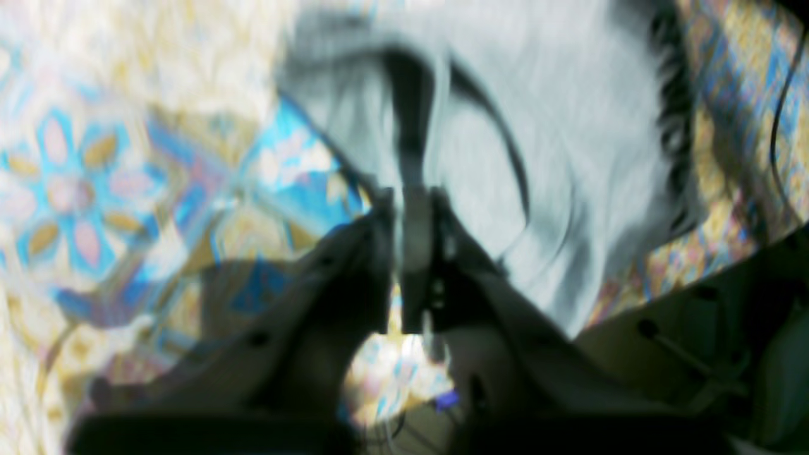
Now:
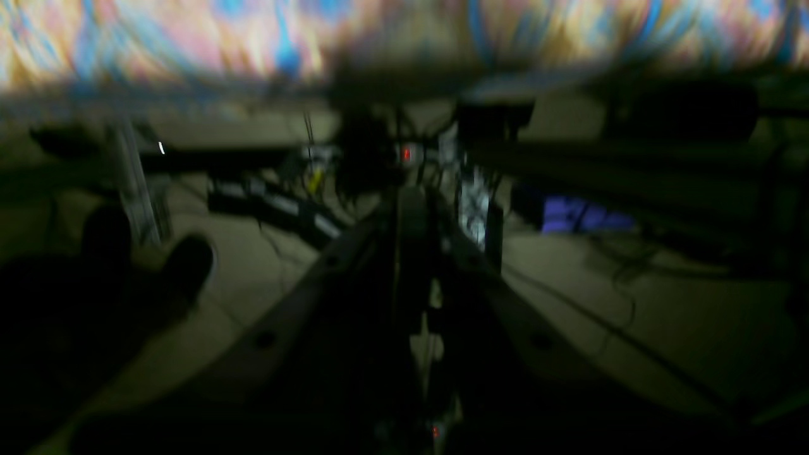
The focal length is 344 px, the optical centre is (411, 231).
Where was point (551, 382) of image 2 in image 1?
on the gripper
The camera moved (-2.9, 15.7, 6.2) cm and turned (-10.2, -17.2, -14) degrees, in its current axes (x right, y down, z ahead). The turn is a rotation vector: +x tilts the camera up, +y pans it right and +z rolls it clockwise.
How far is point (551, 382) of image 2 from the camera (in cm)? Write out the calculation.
Match in image 1: it moves with the camera, so can't triangulate
Depth by eye ≈ 5.5 cm
